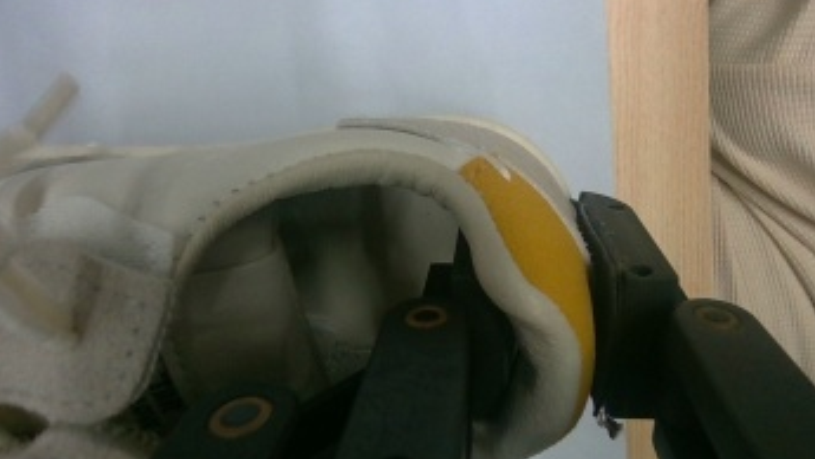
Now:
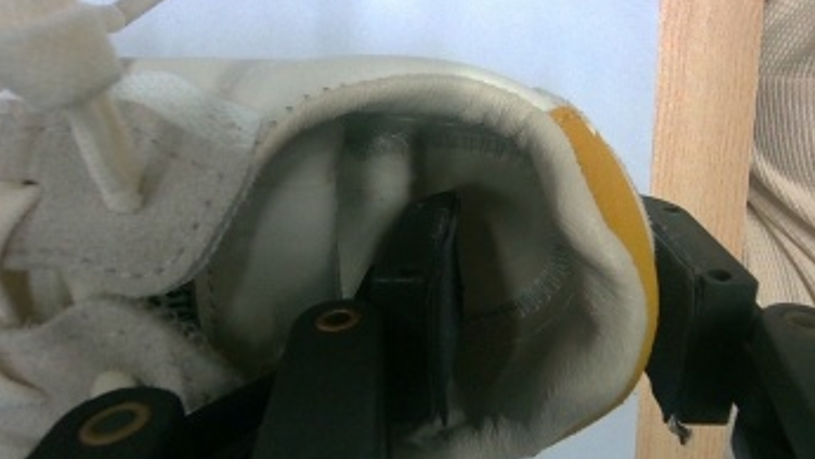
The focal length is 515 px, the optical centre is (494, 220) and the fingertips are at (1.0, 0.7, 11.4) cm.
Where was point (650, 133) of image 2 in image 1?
[611, 130]
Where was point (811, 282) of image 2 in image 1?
[786, 249]
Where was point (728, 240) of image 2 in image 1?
[695, 221]
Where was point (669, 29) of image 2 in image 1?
[620, 32]
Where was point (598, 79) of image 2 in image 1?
[554, 90]
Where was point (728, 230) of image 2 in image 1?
[695, 209]
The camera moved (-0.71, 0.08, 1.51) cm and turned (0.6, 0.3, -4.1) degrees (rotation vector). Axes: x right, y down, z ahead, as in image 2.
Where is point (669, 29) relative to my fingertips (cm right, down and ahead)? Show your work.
Match in image 1: (620, 32)
Lens distortion: small
With the camera's turn undone = (620, 32) rotated by (-0.6, -0.3, 4.1) degrees = (630, 48)
Shift in x = 630 − 669 = -39 px
Pixels from centre = 630 − 494 = 136 px
Depth = (focal length × move right − pixels from centre × move ahead) / shift = (515 × (-0.71) − 136 × 1.51) / (-39) = (-365.65 − 205.36) / (-39) = -571.01 / (-39) = 14.6 cm
Right of the camera = (x − centre x) × depth / focal length = (669 − 494) × 14.6 / 515 = 5.0 cm
Down from the camera = (y − centre y) × depth / focal length = (29 − 220) × 14.6 / 515 = -5.4 cm
From the fingertips = (right, down, depth) − fingertips = (5.0, -5.4, 14.6) − (1.0, 0.7, 11.4) = (4.0, -6.1, 3.2) cm
Would closing now pinch that exact spot? no
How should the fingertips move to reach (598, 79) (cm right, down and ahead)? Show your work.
Match in image 1: (554, 90)
Lens distortion: small
With the camera's turn undone = (554, 90) rotated by (-0.6, -0.3, 4.1) degrees = (560, 100)
Shift in x = 560 − 598 = -38 px
Pixels from centre = 560 − 494 = 66 px
Depth = (focal length × move right − pixels from centre × move ahead) / shift = (515 × (-0.71) − 66 × 1.51) / (-38) = (-365.65 − 99.66) / (-38) = -465.31 / (-38) = 12.2 cm
Right of the camera = (x − centre x) × depth / focal length = (598 − 494) × 12.2 / 515 = 2.5 cm
Down from the camera = (y − centre y) × depth / focal length = (79 − 220) × 12.2 / 515 = -3.3 cm
From the fingertips = (right, down, depth) − fingertips = (2.5, -3.3, 12.2) − (1.0, 0.7, 11.4) = (1.5, -4.0, 0.8) cm
Would closing now pinch that exact spot? no
